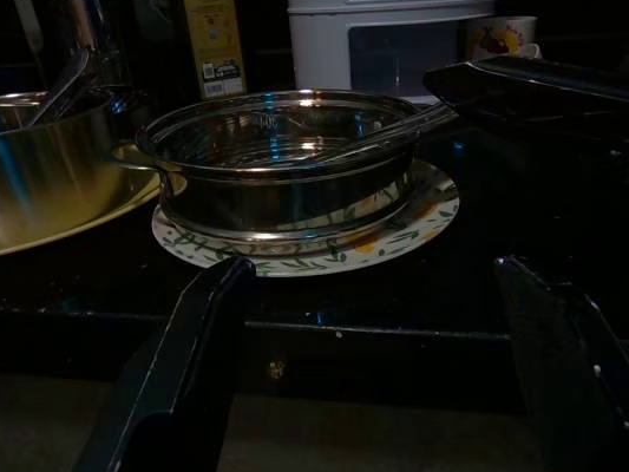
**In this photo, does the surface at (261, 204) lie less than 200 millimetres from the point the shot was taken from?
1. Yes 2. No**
2

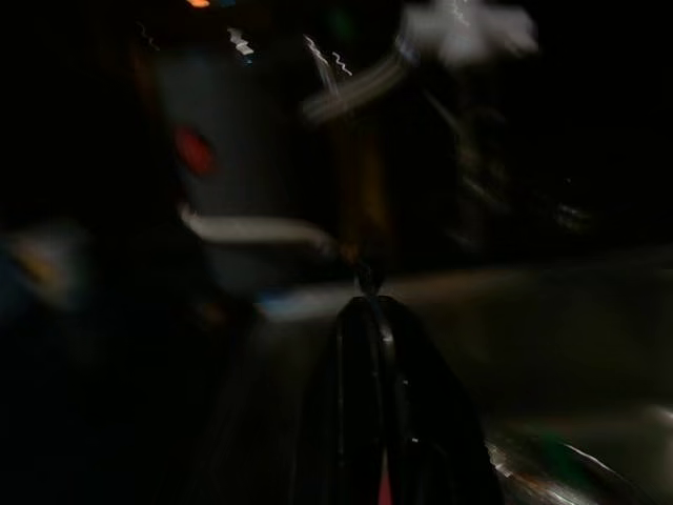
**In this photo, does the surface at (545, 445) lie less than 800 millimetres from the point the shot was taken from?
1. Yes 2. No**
1

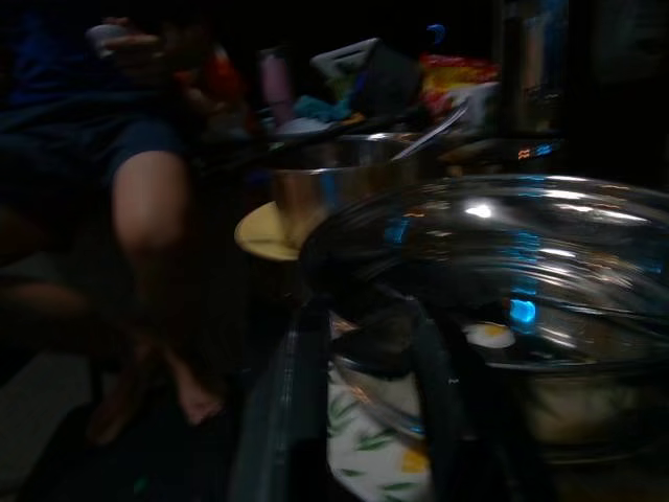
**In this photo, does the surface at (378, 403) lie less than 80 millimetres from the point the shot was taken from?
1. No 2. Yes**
1

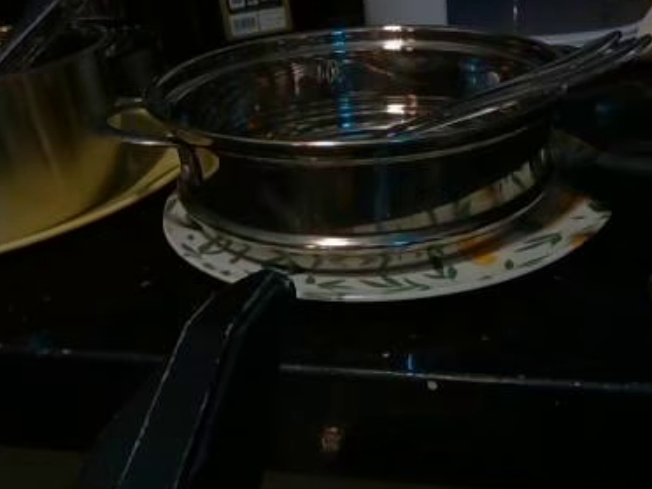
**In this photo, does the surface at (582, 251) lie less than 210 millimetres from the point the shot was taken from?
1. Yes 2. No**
2

